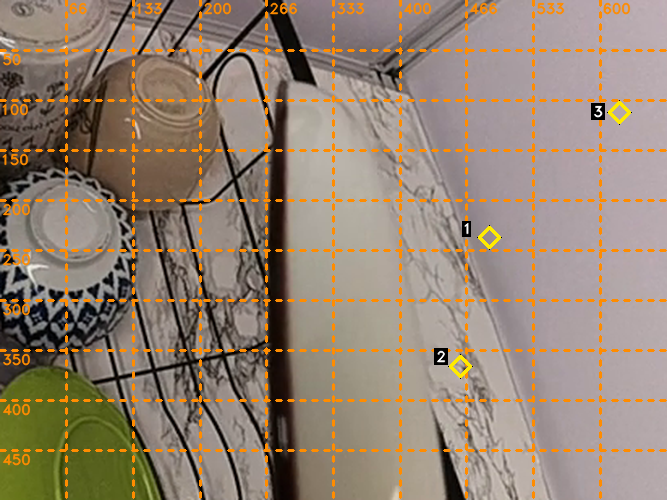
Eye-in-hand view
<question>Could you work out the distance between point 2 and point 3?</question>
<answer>approx. 33.6 cm</answer>
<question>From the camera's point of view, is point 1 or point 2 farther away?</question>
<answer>point 1</answer>
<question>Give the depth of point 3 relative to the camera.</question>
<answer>approx. 55.5 cm</answer>
